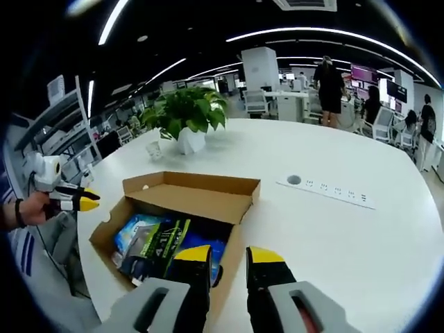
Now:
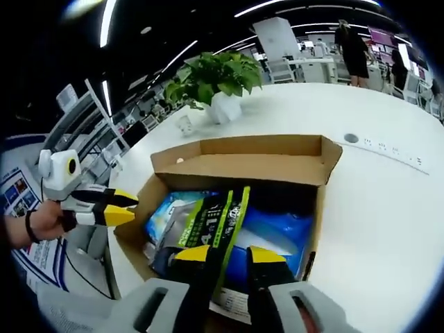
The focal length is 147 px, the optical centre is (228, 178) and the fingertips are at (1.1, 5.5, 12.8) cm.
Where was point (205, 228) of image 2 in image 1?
[158, 244]
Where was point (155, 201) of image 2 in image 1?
[123, 219]
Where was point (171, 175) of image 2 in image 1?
[137, 200]
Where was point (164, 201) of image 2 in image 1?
[130, 220]
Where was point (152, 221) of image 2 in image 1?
[120, 235]
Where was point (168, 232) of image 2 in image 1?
[133, 245]
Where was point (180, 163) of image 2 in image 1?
[145, 190]
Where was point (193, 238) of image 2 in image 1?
[150, 251]
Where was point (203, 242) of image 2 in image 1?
[157, 254]
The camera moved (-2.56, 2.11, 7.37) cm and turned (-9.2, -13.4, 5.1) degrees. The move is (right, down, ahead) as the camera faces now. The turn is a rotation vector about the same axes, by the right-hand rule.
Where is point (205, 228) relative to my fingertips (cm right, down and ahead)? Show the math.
Match in image 1: (158, 244)
Lens distortion: too large to triangulate
Estimated depth ≈ 15.9 cm
Right of the camera ≈ -2.7 cm
Down from the camera ≈ 5.7 cm
Offset = (right, down, depth) - fingertips = (-2.7, 5.7, 15.9) - (1.1, 5.5, 12.8) = (-3.8, 0.2, 3.1) cm
Between the fingers? no
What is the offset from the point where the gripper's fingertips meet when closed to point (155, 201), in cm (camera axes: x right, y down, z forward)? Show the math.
Match in image 1: (123, 219)
Lens distortion: too large to triangulate
Estimated depth ≈ 27.6 cm
Right of the camera ≈ -15.1 cm
Down from the camera ≈ 4.8 cm
Offset = (right, down, depth) - fingertips = (-15.1, 4.8, 27.6) - (1.1, 5.5, 12.8) = (-16.2, -0.7, 14.8) cm
Between the fingers? no
